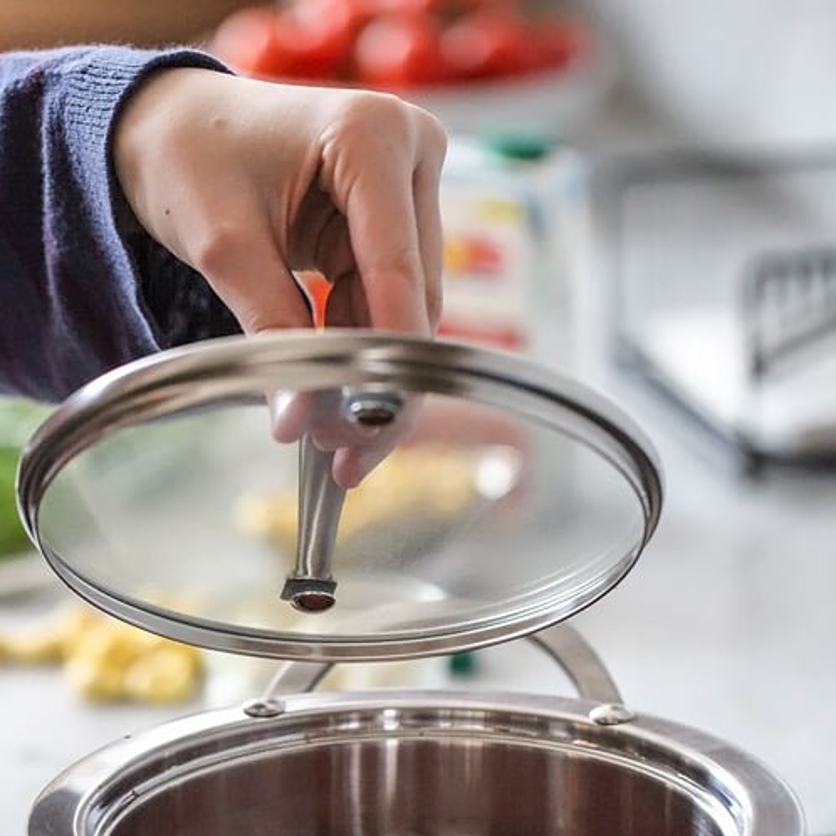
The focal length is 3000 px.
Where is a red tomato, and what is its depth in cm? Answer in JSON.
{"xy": [400, 52], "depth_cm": 195.5}
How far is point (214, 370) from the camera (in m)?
0.70
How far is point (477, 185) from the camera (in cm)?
154.0
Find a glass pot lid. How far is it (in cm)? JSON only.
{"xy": [311, 548], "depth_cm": 83.4}
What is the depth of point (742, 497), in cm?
162.9
